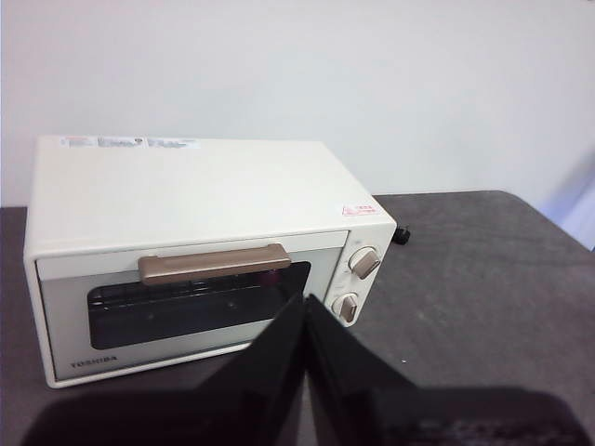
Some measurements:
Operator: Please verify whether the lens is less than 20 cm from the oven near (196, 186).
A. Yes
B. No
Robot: B
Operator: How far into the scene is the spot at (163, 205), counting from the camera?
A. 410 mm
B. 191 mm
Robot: A
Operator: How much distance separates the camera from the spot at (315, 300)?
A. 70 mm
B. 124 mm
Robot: B
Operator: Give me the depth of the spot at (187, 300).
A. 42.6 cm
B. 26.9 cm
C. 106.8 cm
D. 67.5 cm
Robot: A
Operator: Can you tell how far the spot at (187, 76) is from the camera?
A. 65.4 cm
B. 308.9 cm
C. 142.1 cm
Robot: A
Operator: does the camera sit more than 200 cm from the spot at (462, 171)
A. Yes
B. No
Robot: B
